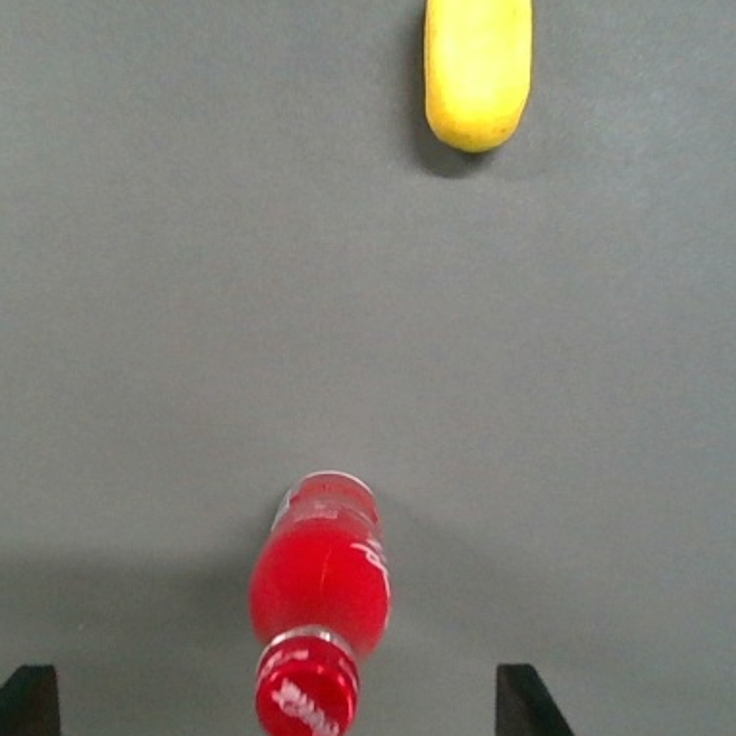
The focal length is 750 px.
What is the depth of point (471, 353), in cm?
37.0
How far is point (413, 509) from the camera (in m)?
0.381
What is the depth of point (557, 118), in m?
0.354
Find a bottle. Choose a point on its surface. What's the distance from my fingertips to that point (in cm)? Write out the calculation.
Where the fingertips would meet: at (268, 679), depth ~ 15.5 cm
Bottle: at (320, 596), depth ~ 23.5 cm
Forward = object depth - fingertip depth = 23.5 - 15.5 = 8.0 cm
Right of the fingertips ~ 1.1 cm
Down from the fingertips ~ 0.1 cm
Distance = sqrt(forward**2 + right**2 + down**2) = sqrt(8.0**2 + 1.1**2 + 0.1**2) = 8.1 cm
